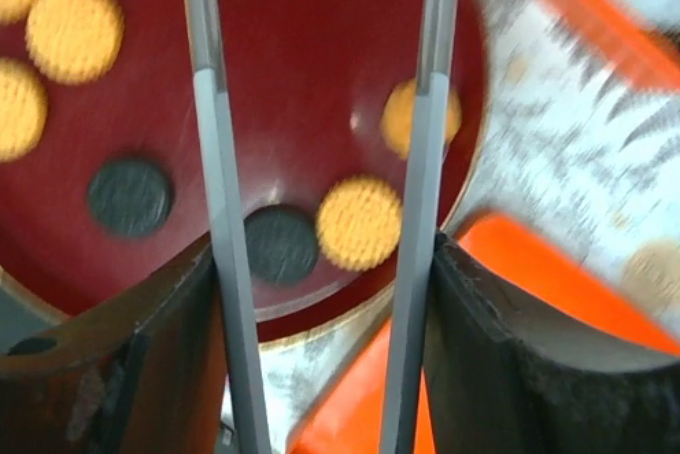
- Is the robot's tool lined up with the dark red plate seen at (324, 33), allowing 1.3 inches of error? Write 1 for yes and 0 for no.
= 0
- Would a 3.7 inches advance of the TCP along its approach vector fall short of the dark red plate seen at (324, 33)? Write 1 for yes and 0 for no.
= 1
- In which direction and by how much should the end effector translate sideways to align with the orange cookie seen at (359, 211) in inches? Just the number. Count left as positive.
= -0.7
